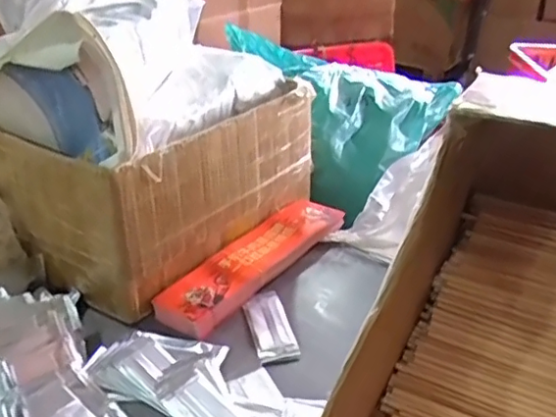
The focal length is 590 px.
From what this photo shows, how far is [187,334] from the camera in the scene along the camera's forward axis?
727 mm

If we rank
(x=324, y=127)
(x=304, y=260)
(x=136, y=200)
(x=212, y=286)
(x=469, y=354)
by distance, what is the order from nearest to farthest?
(x=469, y=354) < (x=136, y=200) < (x=212, y=286) < (x=304, y=260) < (x=324, y=127)

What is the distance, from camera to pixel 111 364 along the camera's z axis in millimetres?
654

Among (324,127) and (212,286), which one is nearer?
(212,286)

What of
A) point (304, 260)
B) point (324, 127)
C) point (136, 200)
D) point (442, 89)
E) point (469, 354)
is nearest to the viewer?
point (469, 354)

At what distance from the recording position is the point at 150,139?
2.432 feet

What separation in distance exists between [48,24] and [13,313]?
31.6 centimetres

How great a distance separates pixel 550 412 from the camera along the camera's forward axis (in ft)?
1.837

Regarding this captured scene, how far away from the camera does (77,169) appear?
0.661 m

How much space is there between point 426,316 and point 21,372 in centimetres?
44.5

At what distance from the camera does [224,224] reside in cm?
82.9

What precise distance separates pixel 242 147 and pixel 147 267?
209 millimetres

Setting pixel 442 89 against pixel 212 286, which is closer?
pixel 212 286

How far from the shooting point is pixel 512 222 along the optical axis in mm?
724

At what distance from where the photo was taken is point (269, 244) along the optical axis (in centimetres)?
85.7

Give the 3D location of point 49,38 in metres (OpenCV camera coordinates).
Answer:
(-0.239, -0.178, 0.642)

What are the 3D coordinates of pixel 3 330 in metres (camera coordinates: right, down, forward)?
(-0.292, 0.130, 0.653)

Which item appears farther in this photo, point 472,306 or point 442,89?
point 442,89

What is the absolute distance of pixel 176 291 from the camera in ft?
2.545

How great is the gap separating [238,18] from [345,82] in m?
1.090

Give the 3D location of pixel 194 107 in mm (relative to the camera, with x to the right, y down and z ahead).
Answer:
(-112, -137, 812)

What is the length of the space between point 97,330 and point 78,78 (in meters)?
0.304

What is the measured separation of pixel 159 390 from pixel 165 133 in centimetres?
30.6
